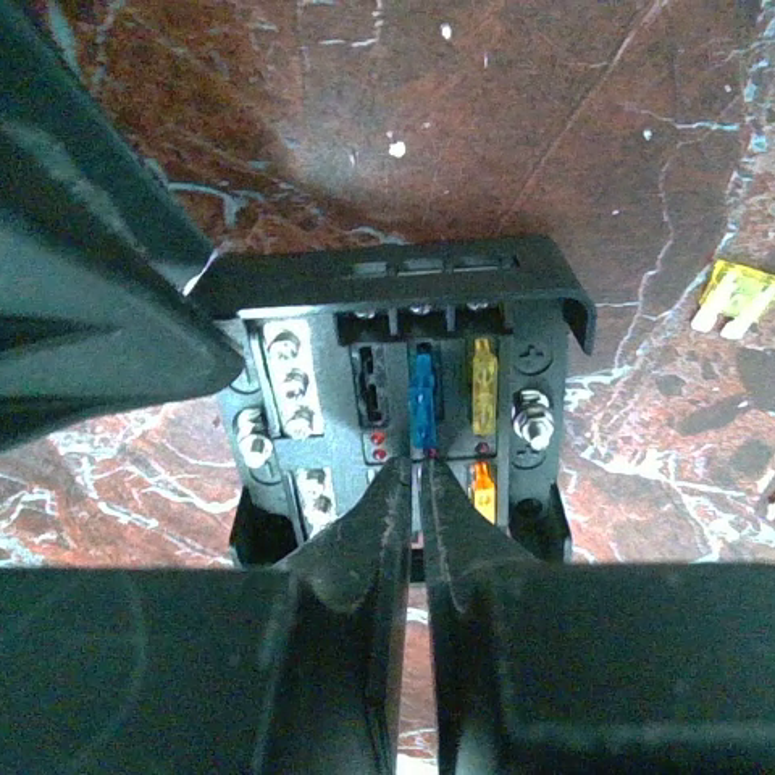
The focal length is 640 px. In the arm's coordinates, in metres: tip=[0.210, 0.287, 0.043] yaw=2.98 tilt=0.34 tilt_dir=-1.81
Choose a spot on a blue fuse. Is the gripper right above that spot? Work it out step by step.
Blue fuse: pixel (422, 372)
Going straight down, the gripper lands at: (397, 401)
Offset right in the image ≈ 0.006 m
Offset up in the image ≈ 0.025 m
Image right, in the arm's axes = (cos(yaw), sin(yaw)) = (cos(2.98), sin(2.98)) = (-0.987, 0.161)
Image up, in the arm's axes = (-sin(yaw), cos(yaw)) = (-0.161, -0.987)
Move = offset right × image right + offset up × image up = 0.006 × (-0.987, 0.161) + 0.025 × (-0.161, -0.987) = (-0.010, -0.024) m
Goal = tip + move = (0.210, 0.287) + (-0.010, -0.024) = (0.200, 0.263) m
Distance to move = √((-0.010)² + (-0.024)²) = 0.026 m
Lined up (within 0.02 m)? 0.026 ≥ 0.02, so no
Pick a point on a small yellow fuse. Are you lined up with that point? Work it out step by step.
Small yellow fuse: pixel (483, 488)
Going straight down, the gripper lands at: (397, 401)
Offset right in the image ≈ 0.021 m
Offset up in the image ≈ -0.009 m
Image right, in the arm's axes = (cos(yaw), sin(yaw)) = (cos(2.98), sin(2.98)) = (-0.987, 0.161)
Image up, in the arm's axes = (-sin(yaw), cos(yaw)) = (-0.161, -0.987)
Move = offset right × image right + offset up × image up = 0.021 × (-0.987, 0.161) + (-0.009) × (-0.161, -0.987) = (-0.019, 0.012) m
Goal = tip + move = (0.210, 0.287) + (-0.019, 0.012) = (0.191, 0.299) m
Distance to move = √((-0.019)² + 0.012²) = 0.022 m
Lined up (within 0.02 m)? 0.022 ≥ 0.02, so no
